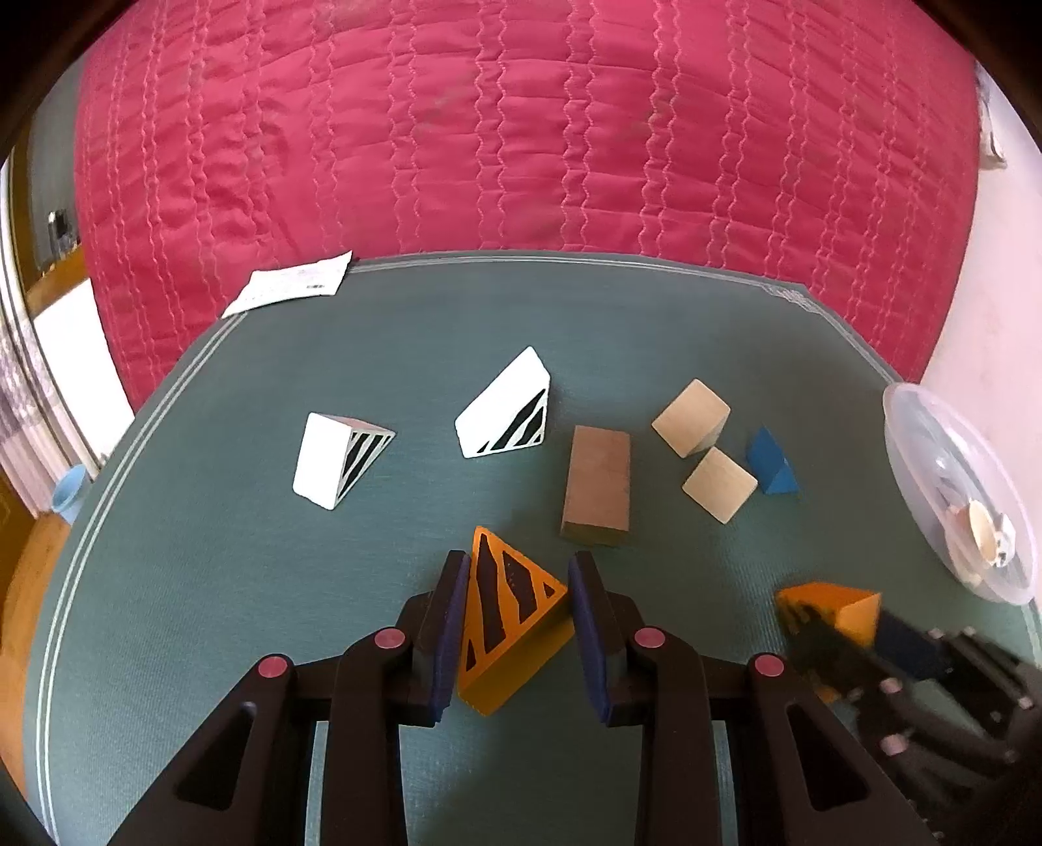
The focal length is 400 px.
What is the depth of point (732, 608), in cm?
14.6
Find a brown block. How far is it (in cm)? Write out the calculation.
Location: (598, 485)
Edges: (566, 483), (630, 491)
Span in the image = √((630 − 566)² + (491 − 483)²) = 64 px
Real span ≈ 2.8 cm
Depth = focal length × real span ÷ span in the image = 400 × 2.8 ÷ 64 = 17.5 cm
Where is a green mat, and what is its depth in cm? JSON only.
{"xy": [391, 365], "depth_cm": 26.2}
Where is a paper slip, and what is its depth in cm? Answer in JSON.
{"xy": [290, 284], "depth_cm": 36.9}
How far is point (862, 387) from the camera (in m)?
0.284
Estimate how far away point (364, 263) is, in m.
0.416
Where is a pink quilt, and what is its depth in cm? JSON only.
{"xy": [521, 131], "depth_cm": 34.4}
